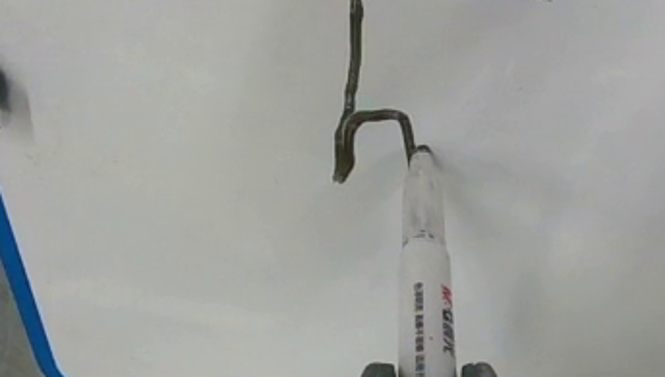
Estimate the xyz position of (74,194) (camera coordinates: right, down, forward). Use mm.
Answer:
(-62, 2, 216)

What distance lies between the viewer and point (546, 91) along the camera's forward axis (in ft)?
0.539

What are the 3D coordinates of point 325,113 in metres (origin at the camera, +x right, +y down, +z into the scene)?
(-0.001, -0.016, 0.181)

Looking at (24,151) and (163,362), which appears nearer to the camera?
(24,151)

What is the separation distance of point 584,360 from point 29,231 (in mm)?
149

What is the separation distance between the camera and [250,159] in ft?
0.640

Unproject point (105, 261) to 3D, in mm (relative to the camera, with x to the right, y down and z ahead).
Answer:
(-59, 20, 229)

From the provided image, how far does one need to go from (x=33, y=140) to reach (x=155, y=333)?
0.216 feet

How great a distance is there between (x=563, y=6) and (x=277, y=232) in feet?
0.292

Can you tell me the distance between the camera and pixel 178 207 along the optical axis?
0.689 feet

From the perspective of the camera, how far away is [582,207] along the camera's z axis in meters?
0.179

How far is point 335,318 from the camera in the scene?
22.1cm

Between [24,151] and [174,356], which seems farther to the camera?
[174,356]

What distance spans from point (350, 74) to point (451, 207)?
0.127 ft

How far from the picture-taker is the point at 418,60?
0.550ft

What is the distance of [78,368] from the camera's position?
262 millimetres

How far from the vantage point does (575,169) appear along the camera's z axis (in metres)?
0.174

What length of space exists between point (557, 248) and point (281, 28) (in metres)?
0.078

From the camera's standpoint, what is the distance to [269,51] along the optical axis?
17.6 centimetres
